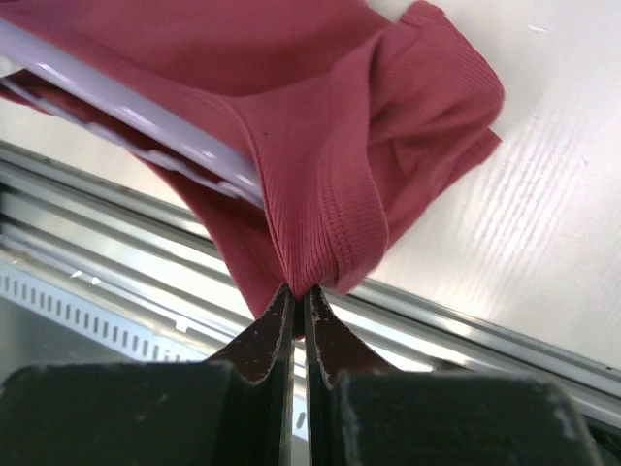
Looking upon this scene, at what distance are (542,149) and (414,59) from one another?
0.10 meters

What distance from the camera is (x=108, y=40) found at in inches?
8.41

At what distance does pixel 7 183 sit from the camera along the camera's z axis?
34.3 centimetres

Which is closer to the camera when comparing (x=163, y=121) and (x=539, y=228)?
(x=163, y=121)

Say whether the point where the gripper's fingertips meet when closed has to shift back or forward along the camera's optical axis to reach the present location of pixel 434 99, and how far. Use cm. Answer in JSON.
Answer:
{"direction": "forward", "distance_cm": 3.9}

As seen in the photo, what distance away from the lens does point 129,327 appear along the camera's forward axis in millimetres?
343

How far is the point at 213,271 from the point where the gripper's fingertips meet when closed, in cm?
17.4

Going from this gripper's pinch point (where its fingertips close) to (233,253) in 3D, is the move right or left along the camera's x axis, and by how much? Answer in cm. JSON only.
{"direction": "left", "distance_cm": 3.6}

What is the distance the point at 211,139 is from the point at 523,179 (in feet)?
0.61

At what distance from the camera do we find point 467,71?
7.15 inches

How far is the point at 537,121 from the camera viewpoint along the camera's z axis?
0.22 metres

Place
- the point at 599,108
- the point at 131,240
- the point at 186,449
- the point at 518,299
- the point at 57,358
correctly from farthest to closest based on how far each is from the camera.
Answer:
the point at 57,358 → the point at 131,240 → the point at 518,299 → the point at 599,108 → the point at 186,449

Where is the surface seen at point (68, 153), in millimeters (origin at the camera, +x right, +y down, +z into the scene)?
(-204, -70, 317)

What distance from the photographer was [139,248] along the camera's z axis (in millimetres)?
320

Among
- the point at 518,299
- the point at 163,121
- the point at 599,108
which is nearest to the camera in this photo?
the point at 163,121

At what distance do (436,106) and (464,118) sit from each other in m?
0.02

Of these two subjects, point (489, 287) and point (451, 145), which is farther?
point (489, 287)

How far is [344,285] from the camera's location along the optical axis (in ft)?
0.47

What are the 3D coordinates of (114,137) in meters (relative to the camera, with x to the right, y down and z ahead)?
(-0.095, -0.048, 0.183)

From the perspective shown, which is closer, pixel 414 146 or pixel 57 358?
pixel 414 146

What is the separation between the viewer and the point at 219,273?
305 millimetres

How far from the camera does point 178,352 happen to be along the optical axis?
13.15 inches

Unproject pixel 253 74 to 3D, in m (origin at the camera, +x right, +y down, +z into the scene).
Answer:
(-0.033, -0.095, 0.222)

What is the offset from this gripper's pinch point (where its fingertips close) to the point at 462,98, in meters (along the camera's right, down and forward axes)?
(0.079, -0.088, 0.038)

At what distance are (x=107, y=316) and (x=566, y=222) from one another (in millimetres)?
371

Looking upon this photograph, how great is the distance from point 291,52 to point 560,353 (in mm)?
256

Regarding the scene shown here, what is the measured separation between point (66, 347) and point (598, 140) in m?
0.46
